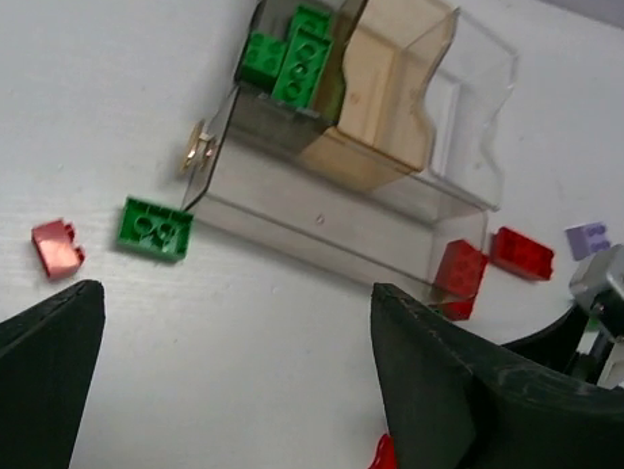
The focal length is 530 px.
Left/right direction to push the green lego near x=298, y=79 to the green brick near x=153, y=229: left.
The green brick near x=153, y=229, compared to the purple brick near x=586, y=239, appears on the left side in the image.
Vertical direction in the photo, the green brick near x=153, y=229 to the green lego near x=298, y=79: up.
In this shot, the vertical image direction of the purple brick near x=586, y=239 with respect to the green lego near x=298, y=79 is down.
